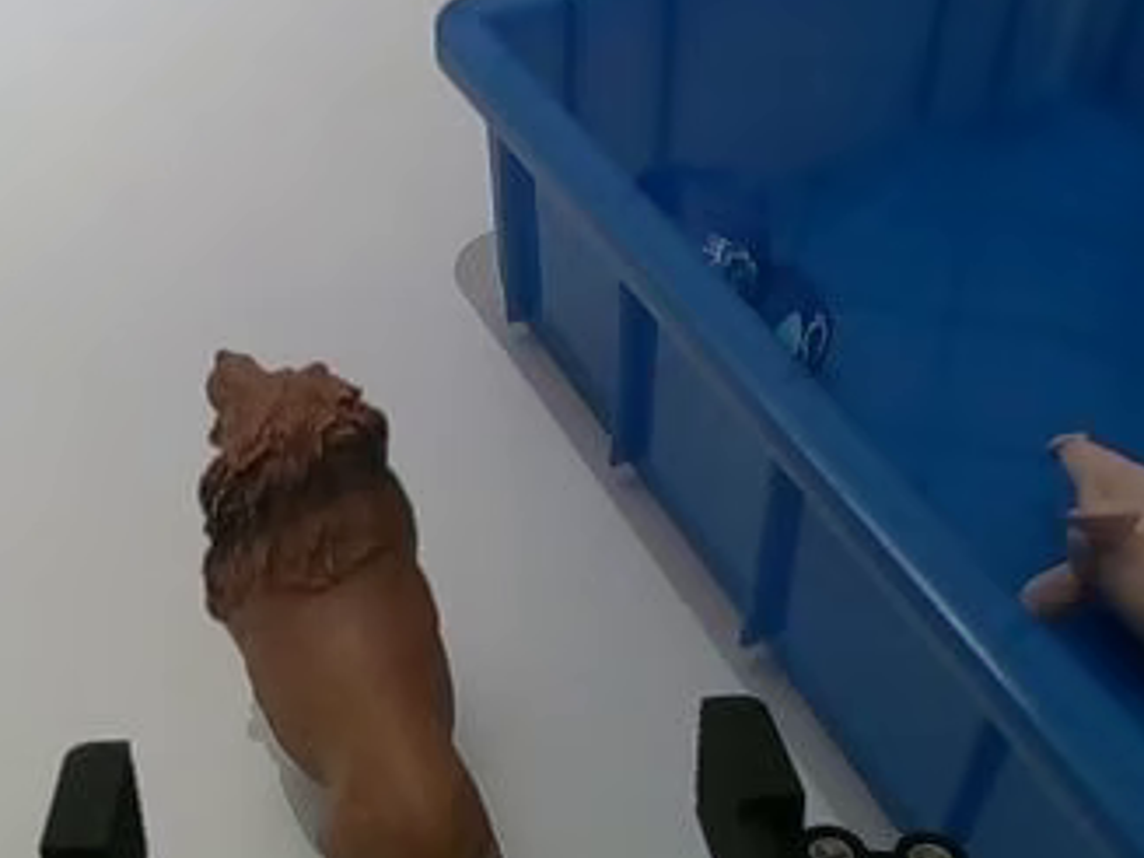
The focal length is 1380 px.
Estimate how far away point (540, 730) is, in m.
0.238
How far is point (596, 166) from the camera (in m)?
0.229
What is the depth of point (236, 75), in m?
0.393
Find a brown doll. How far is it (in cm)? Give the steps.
Pixel: (316, 586)
Edges: (270, 720), (450, 674)
Size in the image = sqrt((450 - 270)^2 + (720 - 674)^2) = 186 px
True size: about 2.6 cm
Distance = focal length * true size / size in the image = 1380 * 2.6 / 186 = 19.3 cm
